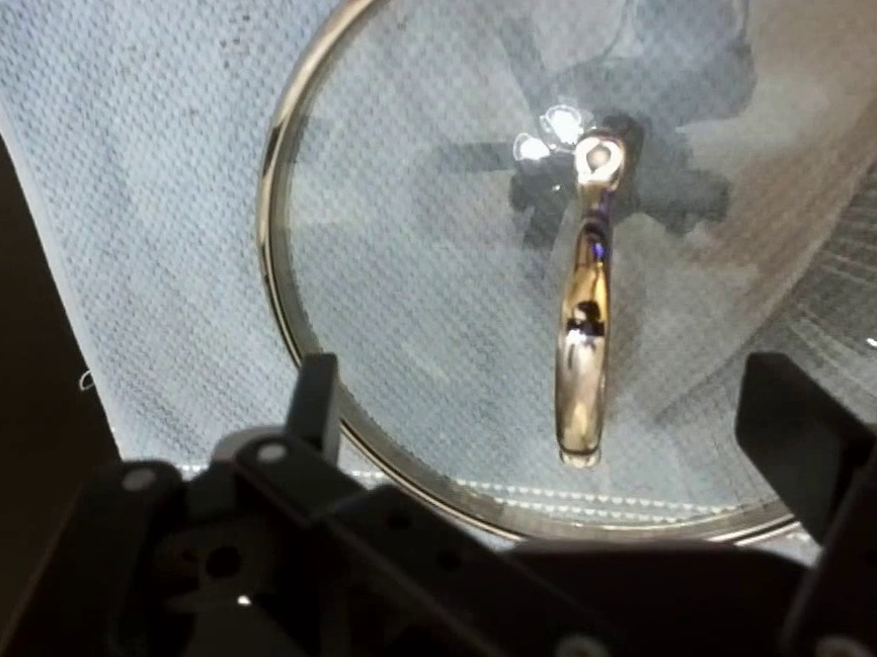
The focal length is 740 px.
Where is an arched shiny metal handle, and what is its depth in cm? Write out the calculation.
Position in the image: (600, 148)
Edge pixels: (573, 464), (603, 131)
Apparent size = sqrt((603 - 573)**2 + (464 - 131)**2) = 334 px
True size ~ 10.1 cm
Distance from the camera = focal length * true size / apparent size = 740 * 10.1 / 334 = 22.4 cm
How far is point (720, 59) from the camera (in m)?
0.22
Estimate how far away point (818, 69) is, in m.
0.22
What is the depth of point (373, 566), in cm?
8.6
